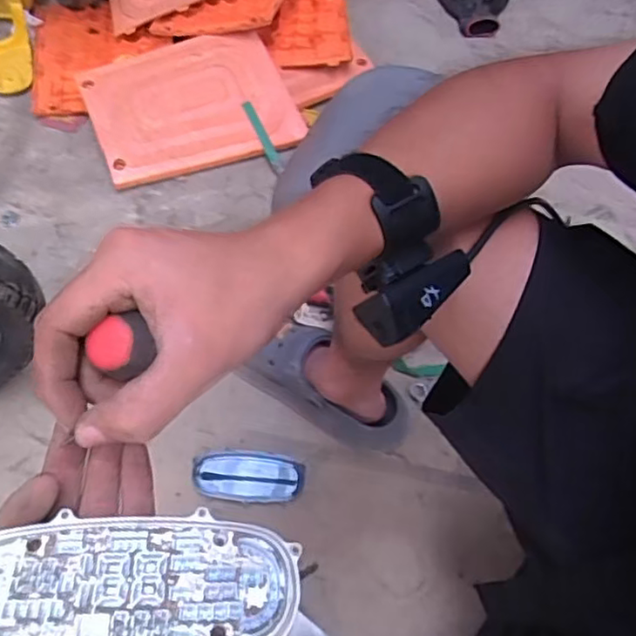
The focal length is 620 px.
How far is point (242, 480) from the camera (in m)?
0.731
